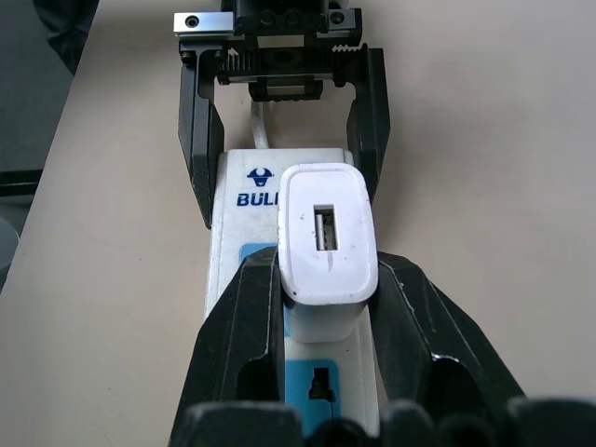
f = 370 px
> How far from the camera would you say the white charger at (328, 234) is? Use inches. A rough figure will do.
That's 4 in.
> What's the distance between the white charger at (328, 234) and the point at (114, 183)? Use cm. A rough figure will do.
14 cm
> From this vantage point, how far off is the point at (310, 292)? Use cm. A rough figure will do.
About 8 cm.
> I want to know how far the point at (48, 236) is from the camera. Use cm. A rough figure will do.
Around 17 cm.
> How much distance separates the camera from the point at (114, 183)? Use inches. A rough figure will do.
I'd estimate 7 in.
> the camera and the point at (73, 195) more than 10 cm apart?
Yes
